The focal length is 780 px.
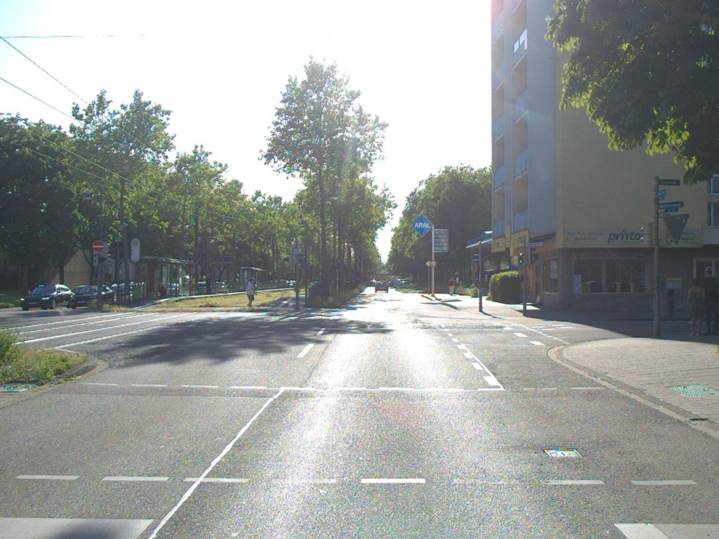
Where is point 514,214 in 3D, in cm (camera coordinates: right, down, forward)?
(875, -298, 4359)

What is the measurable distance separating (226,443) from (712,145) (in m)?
12.0

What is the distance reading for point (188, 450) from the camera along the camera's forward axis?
7001 mm

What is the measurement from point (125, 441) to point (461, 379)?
233 inches

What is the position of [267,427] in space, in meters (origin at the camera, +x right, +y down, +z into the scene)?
(-0.95, 1.55, 8.09)

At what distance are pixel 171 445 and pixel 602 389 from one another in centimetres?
610

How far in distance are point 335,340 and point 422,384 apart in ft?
26.9

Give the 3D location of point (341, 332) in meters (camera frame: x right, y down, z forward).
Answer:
(-0.52, 1.72, 22.16)

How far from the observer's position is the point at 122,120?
46.0m

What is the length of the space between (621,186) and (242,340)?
2583 centimetres

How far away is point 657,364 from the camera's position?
1286cm

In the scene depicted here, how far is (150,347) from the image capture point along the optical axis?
17.0 meters

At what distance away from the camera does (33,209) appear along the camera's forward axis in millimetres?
67724

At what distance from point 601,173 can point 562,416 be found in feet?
105

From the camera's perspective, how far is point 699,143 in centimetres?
1488

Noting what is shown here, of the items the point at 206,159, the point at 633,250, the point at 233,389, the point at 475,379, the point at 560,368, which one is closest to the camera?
the point at 233,389

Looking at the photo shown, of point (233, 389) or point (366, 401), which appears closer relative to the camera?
point (366, 401)

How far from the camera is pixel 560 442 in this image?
24.1ft

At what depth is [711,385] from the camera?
10.4m

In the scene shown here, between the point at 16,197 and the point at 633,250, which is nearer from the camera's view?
the point at 633,250

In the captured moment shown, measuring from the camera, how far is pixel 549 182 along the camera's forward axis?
39.7 meters

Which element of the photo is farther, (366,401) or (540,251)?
(540,251)

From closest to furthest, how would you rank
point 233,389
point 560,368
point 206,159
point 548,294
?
1. point 233,389
2. point 560,368
3. point 548,294
4. point 206,159
